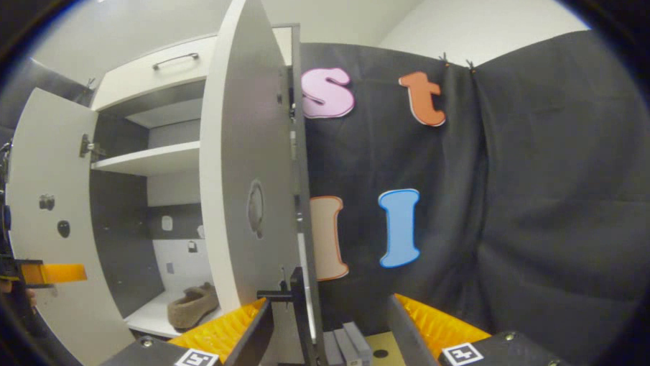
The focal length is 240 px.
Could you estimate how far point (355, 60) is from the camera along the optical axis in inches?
31.36

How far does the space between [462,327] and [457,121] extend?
0.90m

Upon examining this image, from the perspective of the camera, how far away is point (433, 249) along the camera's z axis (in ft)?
2.33

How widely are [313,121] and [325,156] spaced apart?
5.24 inches

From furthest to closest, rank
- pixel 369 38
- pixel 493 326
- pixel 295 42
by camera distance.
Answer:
pixel 369 38 > pixel 493 326 > pixel 295 42

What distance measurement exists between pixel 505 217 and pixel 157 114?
1.14 metres

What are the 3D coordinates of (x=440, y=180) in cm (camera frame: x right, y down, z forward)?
(40.3, -1.6, 73.9)

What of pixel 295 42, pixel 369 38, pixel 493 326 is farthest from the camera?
pixel 369 38

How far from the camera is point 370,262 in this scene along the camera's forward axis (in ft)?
2.27

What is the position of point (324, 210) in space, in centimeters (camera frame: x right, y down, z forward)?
(-0.2, 9.1, 67.7)

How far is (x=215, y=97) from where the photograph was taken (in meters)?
0.12

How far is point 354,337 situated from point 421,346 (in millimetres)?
468

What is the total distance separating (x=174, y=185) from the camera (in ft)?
1.97

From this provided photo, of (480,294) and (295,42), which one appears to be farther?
(480,294)

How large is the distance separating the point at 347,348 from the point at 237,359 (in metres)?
0.45

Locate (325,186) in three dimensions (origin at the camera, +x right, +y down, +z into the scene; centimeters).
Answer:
(0.0, 1.2, 69.1)

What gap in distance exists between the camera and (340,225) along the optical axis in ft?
2.25

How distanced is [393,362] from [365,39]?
322.8cm

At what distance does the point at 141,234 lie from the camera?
20.44 inches

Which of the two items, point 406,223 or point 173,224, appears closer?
point 173,224

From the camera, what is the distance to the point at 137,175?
0.53 meters

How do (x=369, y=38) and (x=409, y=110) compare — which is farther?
(x=369, y=38)

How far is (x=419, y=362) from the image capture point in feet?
0.22
